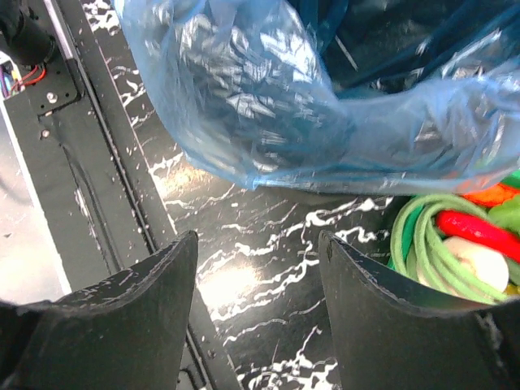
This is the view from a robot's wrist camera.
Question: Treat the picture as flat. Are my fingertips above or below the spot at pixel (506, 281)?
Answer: above

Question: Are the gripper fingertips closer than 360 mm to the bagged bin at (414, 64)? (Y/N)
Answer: Y

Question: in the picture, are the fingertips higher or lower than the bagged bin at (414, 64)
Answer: lower

